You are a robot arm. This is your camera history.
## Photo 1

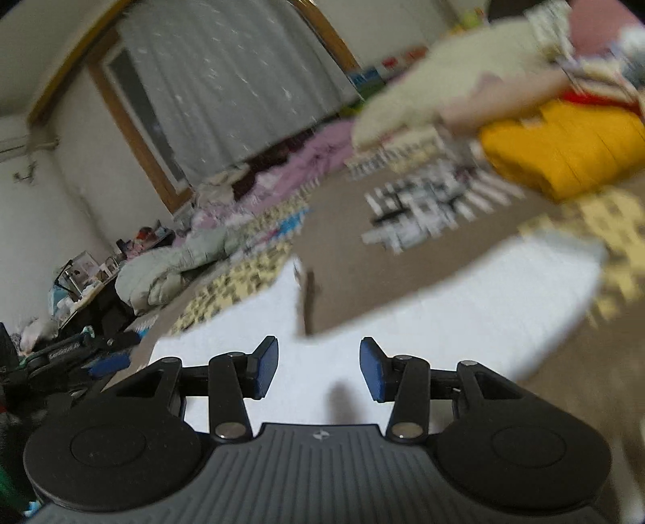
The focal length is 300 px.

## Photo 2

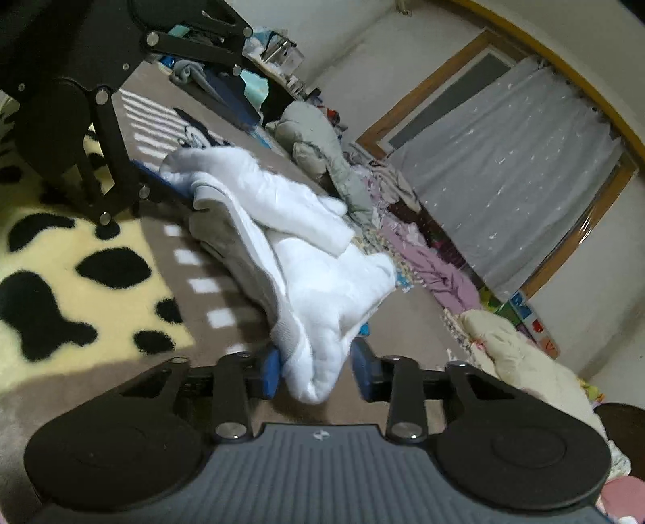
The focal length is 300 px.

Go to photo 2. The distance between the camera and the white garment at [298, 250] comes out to 7.5 inches.
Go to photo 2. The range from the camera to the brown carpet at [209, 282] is 6.8 inches.
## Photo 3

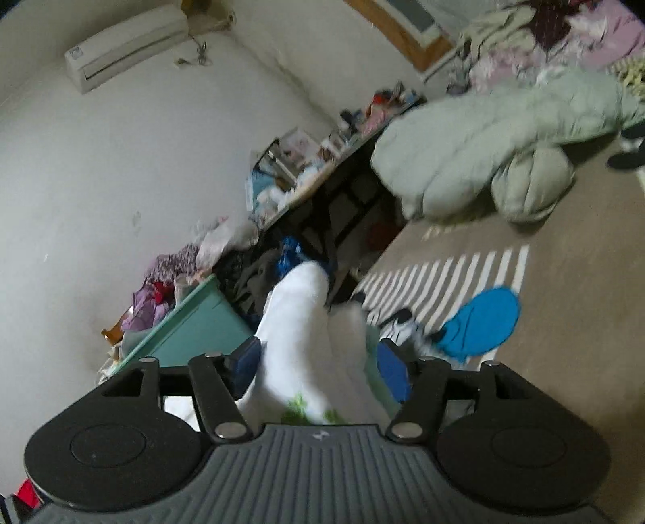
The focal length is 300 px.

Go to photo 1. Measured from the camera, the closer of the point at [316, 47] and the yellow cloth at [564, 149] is the yellow cloth at [564, 149].
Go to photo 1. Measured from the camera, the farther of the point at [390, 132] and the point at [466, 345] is the point at [390, 132].
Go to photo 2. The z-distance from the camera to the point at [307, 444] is 2.1 inches.
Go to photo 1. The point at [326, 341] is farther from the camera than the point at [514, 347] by 4.7 inches.
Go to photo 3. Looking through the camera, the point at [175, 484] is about 1.5 inches away.
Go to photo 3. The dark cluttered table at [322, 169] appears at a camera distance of 36.8 inches.
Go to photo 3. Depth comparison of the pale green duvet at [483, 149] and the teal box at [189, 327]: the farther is the teal box.
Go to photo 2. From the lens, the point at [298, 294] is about 6.5 inches away.
